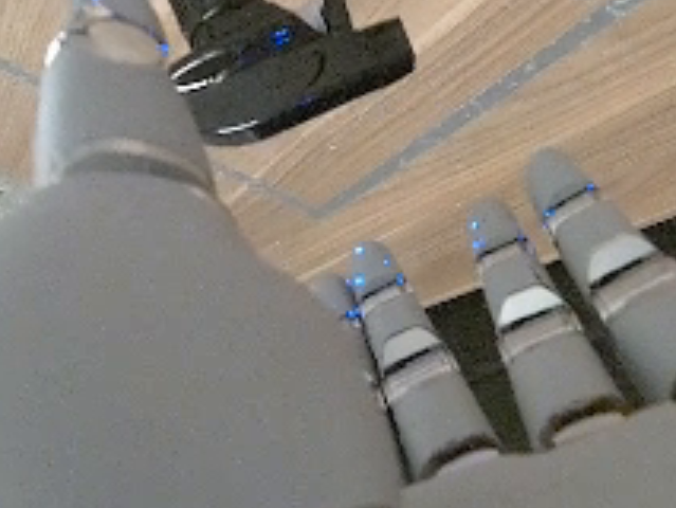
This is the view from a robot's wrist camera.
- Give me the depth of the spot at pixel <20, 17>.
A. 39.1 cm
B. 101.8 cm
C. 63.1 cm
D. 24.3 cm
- C
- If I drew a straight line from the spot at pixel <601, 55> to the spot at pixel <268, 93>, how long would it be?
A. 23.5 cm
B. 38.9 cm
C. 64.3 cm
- B
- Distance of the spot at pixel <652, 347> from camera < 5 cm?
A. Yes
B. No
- B
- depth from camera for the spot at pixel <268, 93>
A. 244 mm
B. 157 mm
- A
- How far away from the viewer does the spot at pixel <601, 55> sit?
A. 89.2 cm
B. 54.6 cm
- B
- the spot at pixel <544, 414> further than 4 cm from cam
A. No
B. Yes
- B
